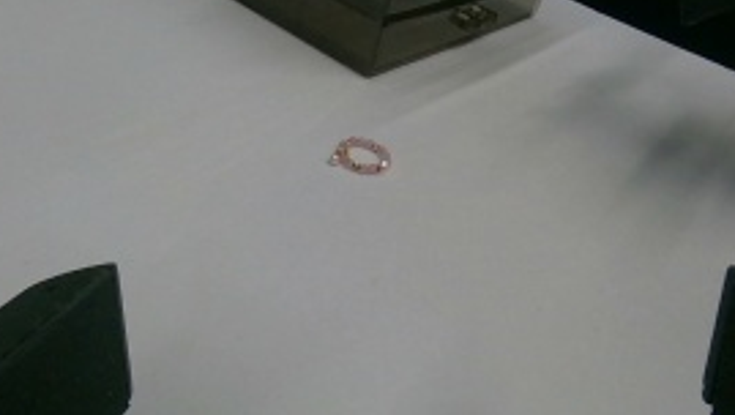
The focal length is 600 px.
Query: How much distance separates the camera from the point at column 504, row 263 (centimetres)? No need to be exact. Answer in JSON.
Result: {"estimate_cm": 26}
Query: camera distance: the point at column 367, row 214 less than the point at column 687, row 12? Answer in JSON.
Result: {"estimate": true}
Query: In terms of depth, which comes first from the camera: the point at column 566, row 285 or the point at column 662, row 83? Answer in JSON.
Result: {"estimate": "point at column 566, row 285"}
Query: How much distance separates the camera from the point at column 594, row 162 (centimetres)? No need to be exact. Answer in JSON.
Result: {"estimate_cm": 35}
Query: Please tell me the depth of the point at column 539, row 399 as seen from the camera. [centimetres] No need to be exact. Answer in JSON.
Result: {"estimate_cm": 21}
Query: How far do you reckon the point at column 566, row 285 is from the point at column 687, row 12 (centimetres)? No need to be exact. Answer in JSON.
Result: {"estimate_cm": 20}
